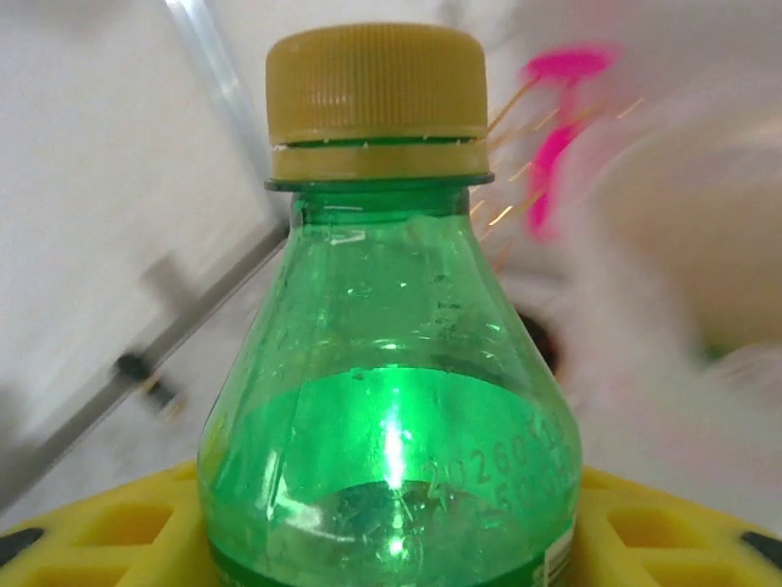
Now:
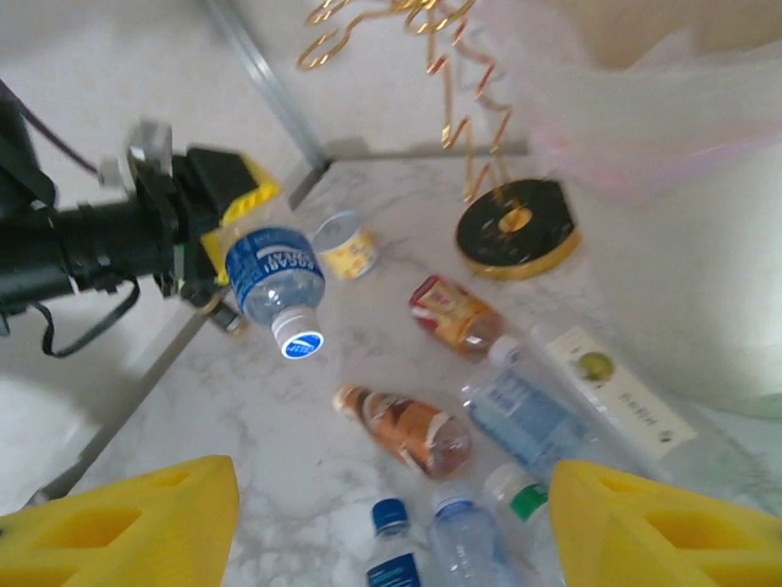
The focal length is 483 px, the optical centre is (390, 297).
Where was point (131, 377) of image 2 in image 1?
[27, 444]
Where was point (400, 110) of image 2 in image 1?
hidden
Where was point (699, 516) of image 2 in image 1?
on the gripper
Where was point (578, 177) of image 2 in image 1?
[635, 427]
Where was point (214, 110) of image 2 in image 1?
[183, 158]
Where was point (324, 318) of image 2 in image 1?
hidden
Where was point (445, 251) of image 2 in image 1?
hidden
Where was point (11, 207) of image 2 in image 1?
moved
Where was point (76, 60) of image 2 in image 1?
[37, 85]
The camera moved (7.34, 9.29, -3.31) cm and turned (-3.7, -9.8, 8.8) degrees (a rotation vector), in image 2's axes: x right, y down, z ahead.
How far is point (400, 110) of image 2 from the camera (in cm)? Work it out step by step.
Same point in image 1: hidden, so can't triangulate
Estimated depth: about 76.7 cm
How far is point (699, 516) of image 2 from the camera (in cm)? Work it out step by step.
Same point in image 1: it moves with the camera, so can't triangulate
Estimated depth: about 7.0 cm
